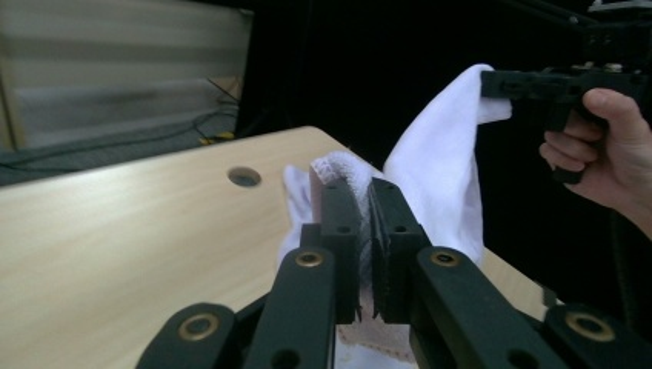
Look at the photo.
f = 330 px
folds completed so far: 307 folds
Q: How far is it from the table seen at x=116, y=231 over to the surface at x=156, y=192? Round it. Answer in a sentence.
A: It's about 0.07 meters.
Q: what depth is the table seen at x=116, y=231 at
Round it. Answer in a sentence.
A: The depth is 0.35 meters.
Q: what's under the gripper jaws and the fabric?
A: A light wood-coloured table top is under them.
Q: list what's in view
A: White fabric, dark gripper jaws, a second gripper device, a person's hand, a light wood table and some cables on the floor.
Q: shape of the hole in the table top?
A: The hole is round, looking oval from this angle.
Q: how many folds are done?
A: 307 folds
